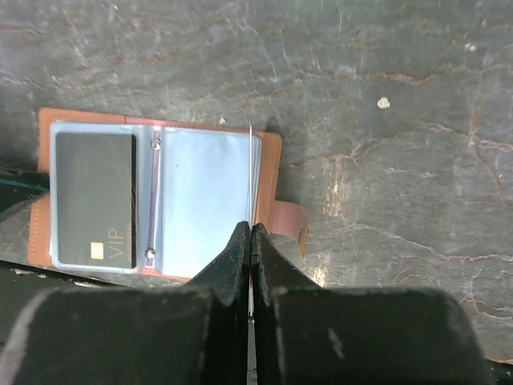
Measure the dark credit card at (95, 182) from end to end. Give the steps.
True size: about 8.6 cm
Edges: (95, 133), (95, 265)
Size in pixels = 265 - 133 = 132 px
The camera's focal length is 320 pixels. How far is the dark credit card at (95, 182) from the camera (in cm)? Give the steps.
Distance = focal length * true size / size in pixels = 320 * 8.6 / 132 = 20.8 cm
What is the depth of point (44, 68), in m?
0.202
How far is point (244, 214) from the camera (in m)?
0.198
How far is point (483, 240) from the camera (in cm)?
19.4
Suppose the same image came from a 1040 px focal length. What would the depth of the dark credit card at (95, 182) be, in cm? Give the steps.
Distance = focal length * true size / size in pixels = 1040 * 8.6 / 132 = 67.8 cm
